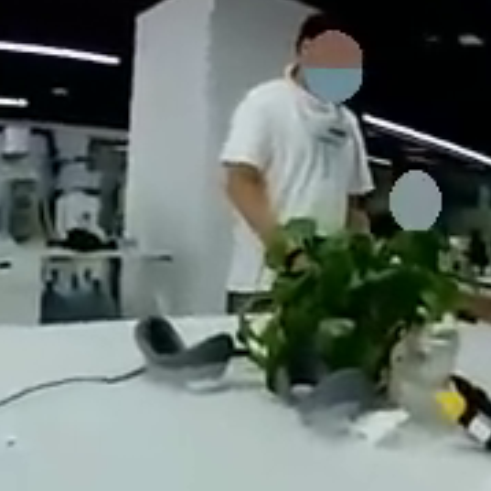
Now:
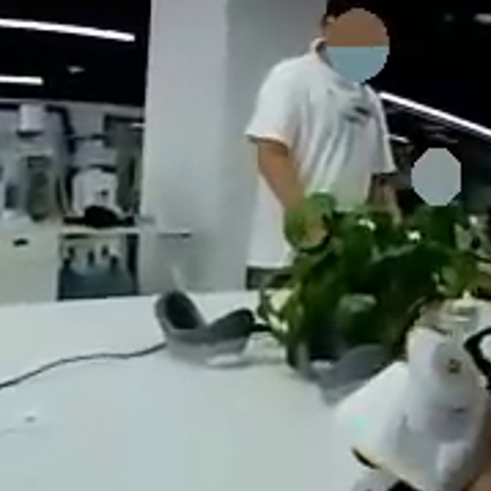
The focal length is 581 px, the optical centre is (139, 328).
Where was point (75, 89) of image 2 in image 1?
[59, 111]
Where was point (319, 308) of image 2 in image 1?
[299, 332]
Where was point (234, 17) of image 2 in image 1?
[219, 41]
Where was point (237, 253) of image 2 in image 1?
[218, 277]
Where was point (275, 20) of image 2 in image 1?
[260, 44]
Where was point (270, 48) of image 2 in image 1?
[254, 71]
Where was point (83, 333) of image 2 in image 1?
[65, 356]
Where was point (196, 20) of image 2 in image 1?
[180, 43]
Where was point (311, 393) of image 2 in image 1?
[290, 417]
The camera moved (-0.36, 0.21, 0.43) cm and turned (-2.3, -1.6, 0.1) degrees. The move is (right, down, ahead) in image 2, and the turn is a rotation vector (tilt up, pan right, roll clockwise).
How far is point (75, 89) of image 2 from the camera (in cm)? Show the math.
Same point in image 1: (59, 111)
Lens distortion: too large to triangulate
Depth ≈ 582.8 cm
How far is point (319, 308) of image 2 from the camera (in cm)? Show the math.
Same point in image 1: (299, 332)
Lens distortion: too large to triangulate
Depth ≈ 82.6 cm
